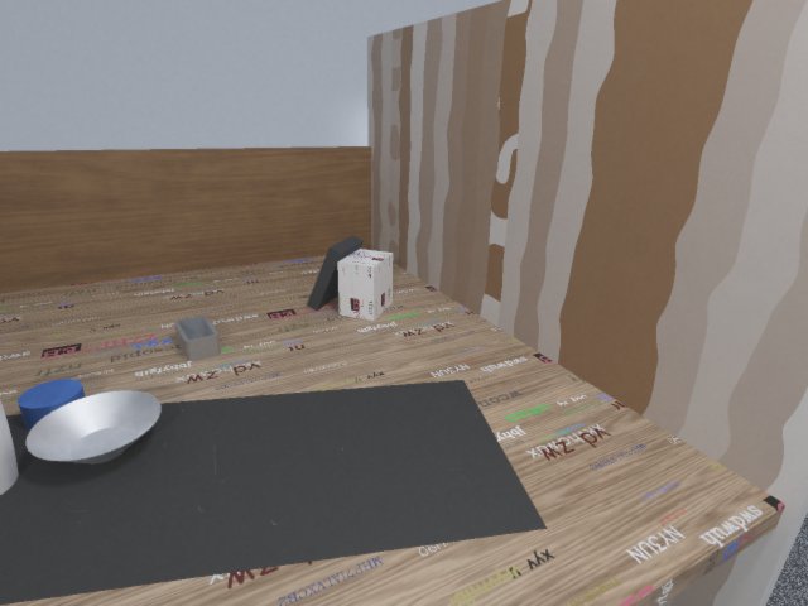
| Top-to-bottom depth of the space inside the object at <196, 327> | 0.9 inches |
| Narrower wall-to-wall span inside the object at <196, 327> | 1.3 inches |
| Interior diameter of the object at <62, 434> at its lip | 4.1 inches |
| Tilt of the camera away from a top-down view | 68° |
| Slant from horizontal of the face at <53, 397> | 1° |
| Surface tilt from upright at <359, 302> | 0° |
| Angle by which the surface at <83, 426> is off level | 43° |
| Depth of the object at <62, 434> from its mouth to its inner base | 1.0 inches |
